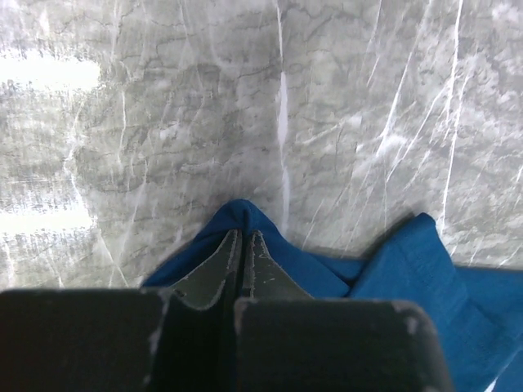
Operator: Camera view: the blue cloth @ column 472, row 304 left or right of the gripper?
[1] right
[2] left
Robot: 1
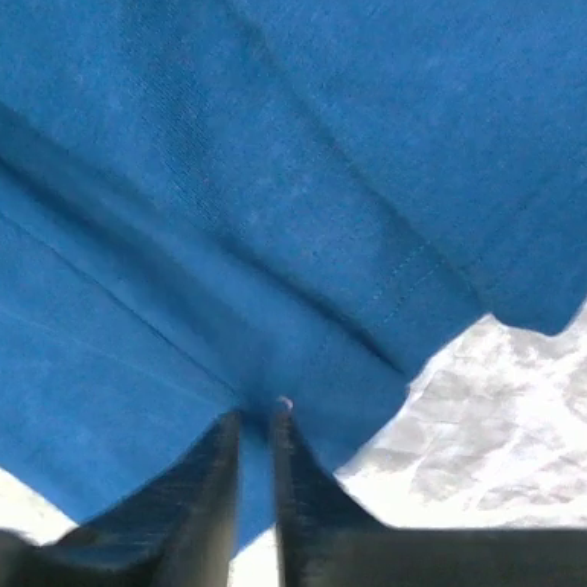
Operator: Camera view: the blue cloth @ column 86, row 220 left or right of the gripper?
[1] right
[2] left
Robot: 2
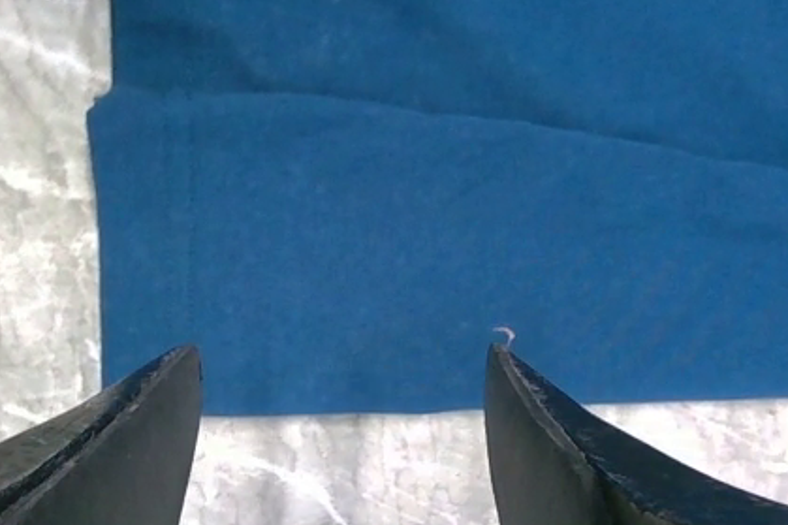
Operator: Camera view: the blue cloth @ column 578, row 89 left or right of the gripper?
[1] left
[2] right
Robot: 2
